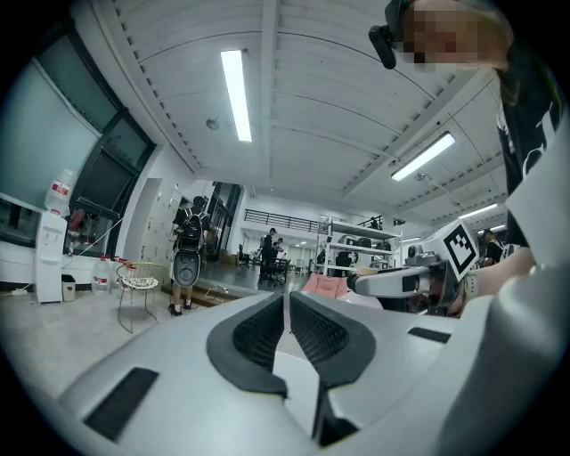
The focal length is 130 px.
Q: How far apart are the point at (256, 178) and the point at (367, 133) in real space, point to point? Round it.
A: 8 feet.
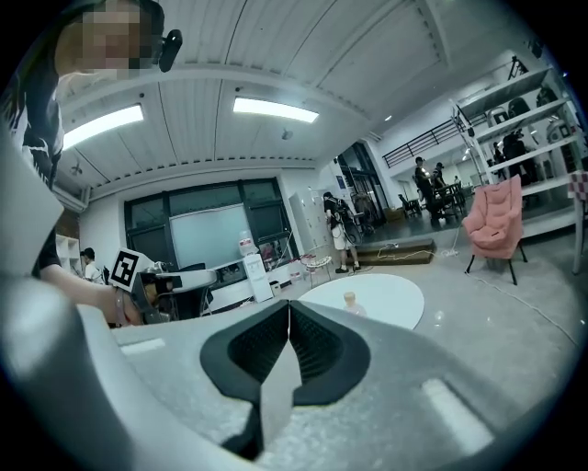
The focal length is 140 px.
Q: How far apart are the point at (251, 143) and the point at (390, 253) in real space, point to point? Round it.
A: 11 feet.
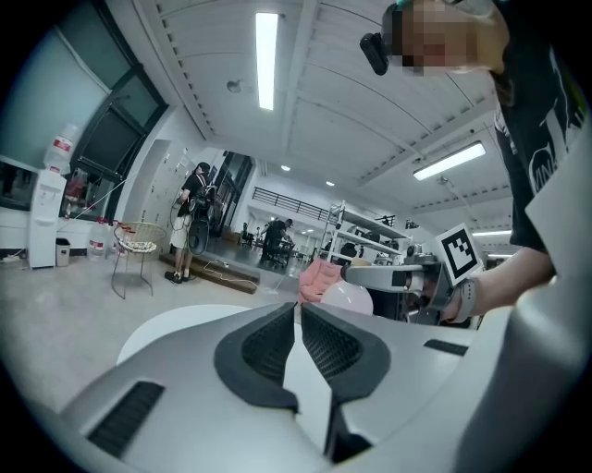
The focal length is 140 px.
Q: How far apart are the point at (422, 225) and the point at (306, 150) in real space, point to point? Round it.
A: 13 feet.
